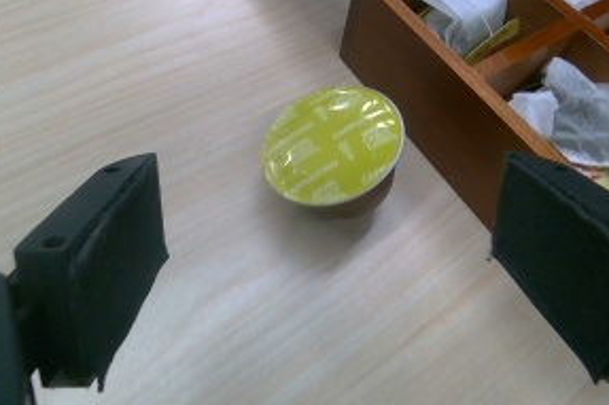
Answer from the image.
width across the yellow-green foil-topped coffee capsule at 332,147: 5.0 centimetres
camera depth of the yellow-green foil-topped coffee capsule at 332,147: 16.7 centimetres
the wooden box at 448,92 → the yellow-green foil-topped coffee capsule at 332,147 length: 5.1 centimetres
